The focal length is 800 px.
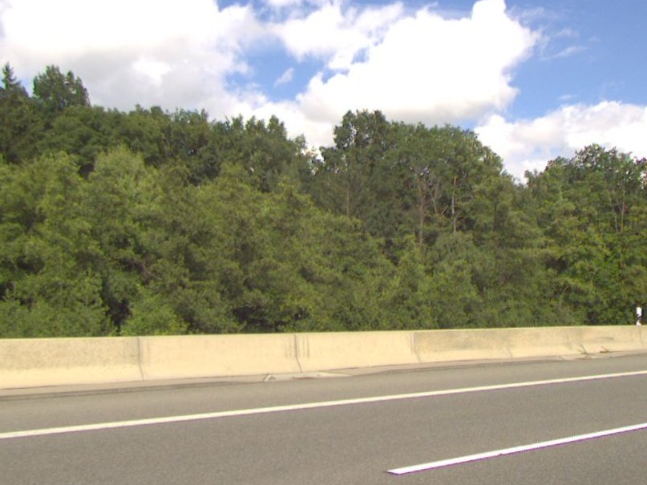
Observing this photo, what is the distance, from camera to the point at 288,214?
48.2 m

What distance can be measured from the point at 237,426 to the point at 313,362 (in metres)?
6.99

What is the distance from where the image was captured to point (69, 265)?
37.2 metres

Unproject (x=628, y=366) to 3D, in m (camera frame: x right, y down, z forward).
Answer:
(7.06, 2.77, 18.34)

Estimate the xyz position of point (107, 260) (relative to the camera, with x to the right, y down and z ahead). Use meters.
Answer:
(-11.28, 0.90, 41.53)

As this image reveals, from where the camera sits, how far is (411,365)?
1700 centimetres

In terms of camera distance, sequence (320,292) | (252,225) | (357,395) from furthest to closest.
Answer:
(320,292) > (252,225) > (357,395)

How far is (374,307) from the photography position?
46.0 meters

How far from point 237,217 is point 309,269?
15.2m

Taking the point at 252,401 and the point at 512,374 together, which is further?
the point at 512,374

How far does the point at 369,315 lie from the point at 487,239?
2206cm

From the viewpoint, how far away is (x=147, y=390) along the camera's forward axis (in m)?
12.4

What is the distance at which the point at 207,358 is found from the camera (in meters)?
14.5

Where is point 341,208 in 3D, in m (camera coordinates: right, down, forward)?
(1.43, -2.65, 66.65)

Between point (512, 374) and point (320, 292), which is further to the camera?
point (320, 292)

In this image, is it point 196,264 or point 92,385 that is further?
point 196,264

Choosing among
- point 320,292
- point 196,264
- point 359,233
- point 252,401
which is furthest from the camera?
point 359,233

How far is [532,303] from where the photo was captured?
64155 millimetres

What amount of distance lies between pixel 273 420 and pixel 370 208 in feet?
190

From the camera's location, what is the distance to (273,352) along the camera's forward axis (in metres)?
15.5

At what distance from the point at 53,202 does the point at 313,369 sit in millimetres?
25661

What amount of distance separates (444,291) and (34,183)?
2710cm

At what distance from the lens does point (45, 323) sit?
110 ft
